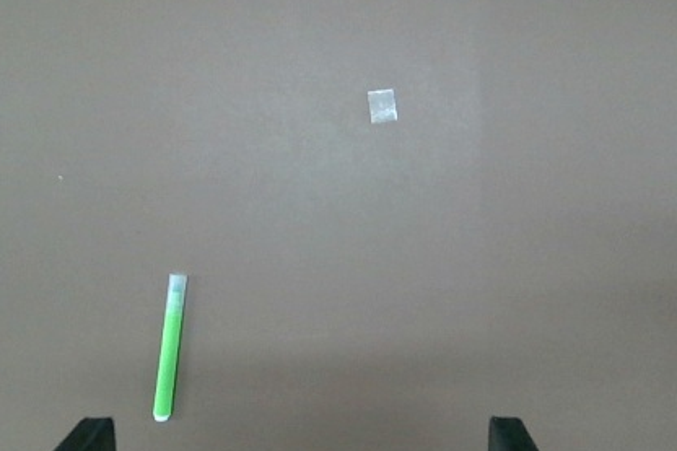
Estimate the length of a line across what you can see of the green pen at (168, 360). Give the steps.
Real span ≈ 13.6 cm
Edge pixels: (161, 422), (179, 273)
Span in the image = √((179 − 161)² + (422 − 273)²) = 150 px
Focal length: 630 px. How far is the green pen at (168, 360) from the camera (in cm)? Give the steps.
Distance = focal length × real span / span in the image = 630 × 13.6 / 150 = 57.1 cm
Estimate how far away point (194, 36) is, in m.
0.58
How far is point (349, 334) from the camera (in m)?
0.58
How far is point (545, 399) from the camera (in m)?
0.58
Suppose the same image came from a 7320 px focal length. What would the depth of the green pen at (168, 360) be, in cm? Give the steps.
Distance = focal length × real span / span in the image = 7320 × 13.6 / 150 = 663.7 cm
